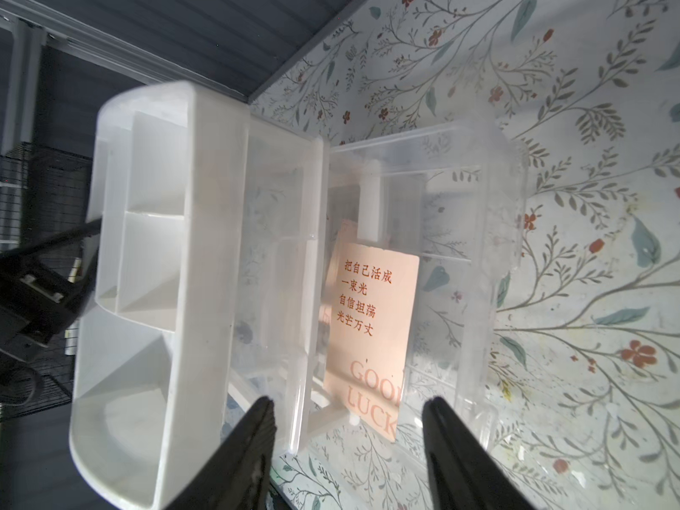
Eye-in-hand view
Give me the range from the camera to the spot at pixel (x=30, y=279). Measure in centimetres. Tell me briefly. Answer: Depth: 22.3 centimetres.
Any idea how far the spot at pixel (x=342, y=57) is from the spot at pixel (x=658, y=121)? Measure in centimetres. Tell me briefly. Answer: My estimate is 37.9 centimetres.
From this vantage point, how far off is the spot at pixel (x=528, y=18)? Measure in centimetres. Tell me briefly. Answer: 23.4 centimetres from the camera.
